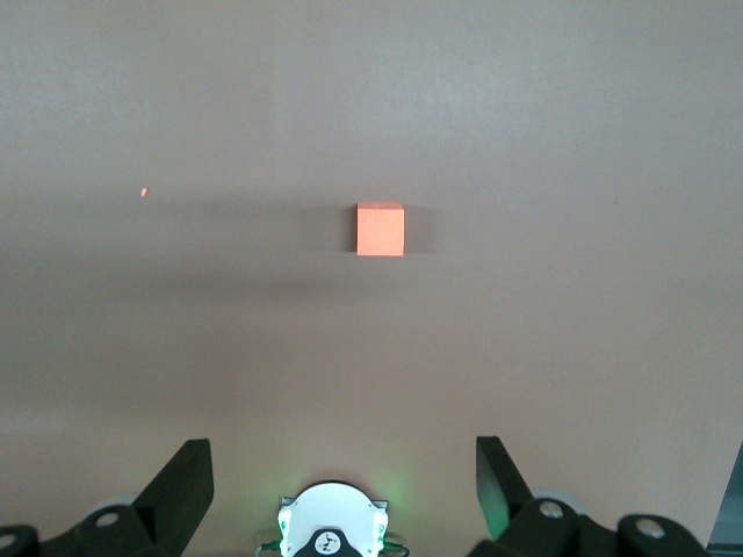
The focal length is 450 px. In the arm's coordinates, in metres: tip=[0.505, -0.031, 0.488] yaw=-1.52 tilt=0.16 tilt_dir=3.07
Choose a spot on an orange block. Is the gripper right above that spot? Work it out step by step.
Orange block: pixel (380, 228)
Where the gripper would land: (368, 234)
Gap right in the image ≈ 0.015 m
Gap up in the image ≈ 0.008 m
Image right, in the arm's axes = (cos(yaw), sin(yaw)) = (cos(-1.52), sin(-1.52)) = (0.051, -0.999)
Image up, in the arm's axes = (-sin(yaw), cos(yaw)) = (0.999, 0.051)
Move = gap right · image right + gap up · image up = 0.015 · (0.051, -0.999) + 0.008 · (0.999, 0.051) = (0.009, -0.015) m
Target = tip + move = (0.505, -0.031) + (0.009, -0.015) = (0.514, -0.046) m
Length of the move = √(0.009² + (-0.015)²) = 0.017 m
Lined up (within 0.02 m)? 0.017 < 0.02, so yes
